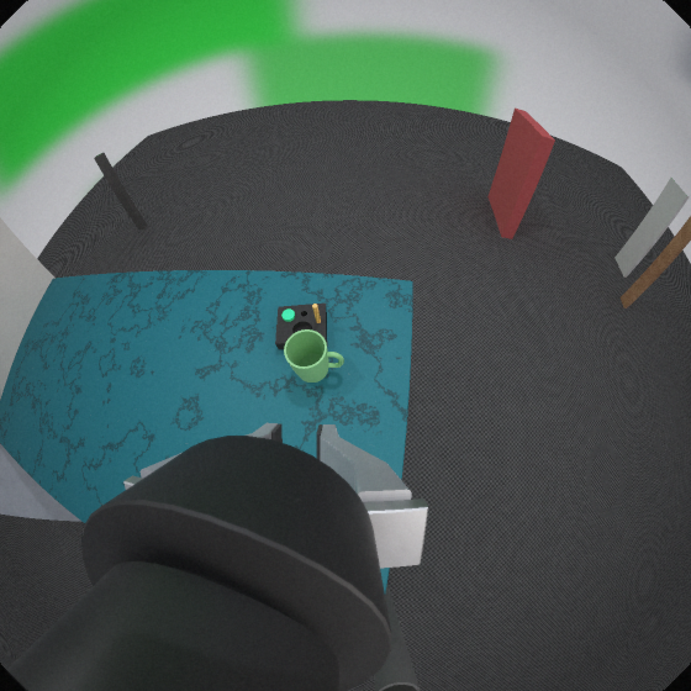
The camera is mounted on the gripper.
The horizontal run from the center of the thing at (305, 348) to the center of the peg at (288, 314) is 12cm.
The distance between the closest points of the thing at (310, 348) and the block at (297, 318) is 1cm.
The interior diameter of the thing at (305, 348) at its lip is 7cm.
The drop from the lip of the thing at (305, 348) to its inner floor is 9cm.
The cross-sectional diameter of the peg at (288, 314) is 3cm.
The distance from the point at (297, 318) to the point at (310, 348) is 8cm.
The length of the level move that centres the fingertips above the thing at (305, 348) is 22cm.
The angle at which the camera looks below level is 63 deg.
